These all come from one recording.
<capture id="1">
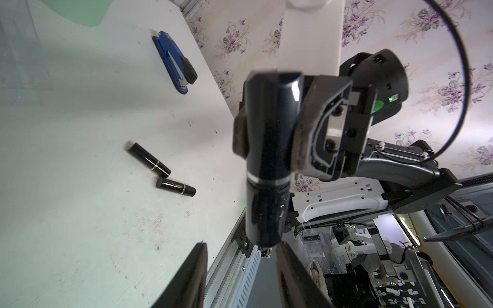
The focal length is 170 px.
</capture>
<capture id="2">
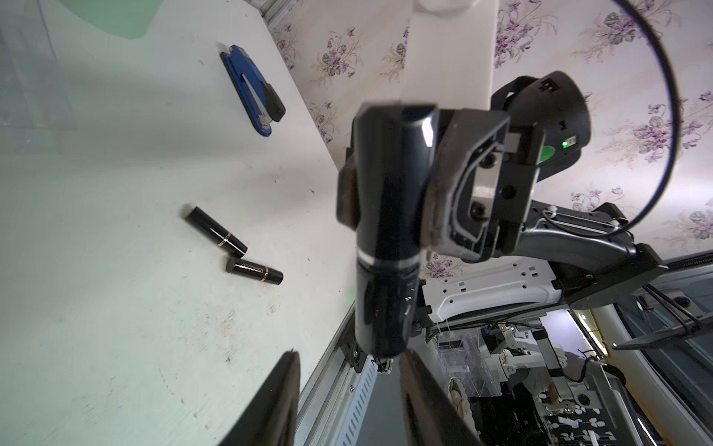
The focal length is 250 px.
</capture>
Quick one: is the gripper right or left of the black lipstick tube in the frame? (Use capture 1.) Right
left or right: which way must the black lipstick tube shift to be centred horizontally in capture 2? Right
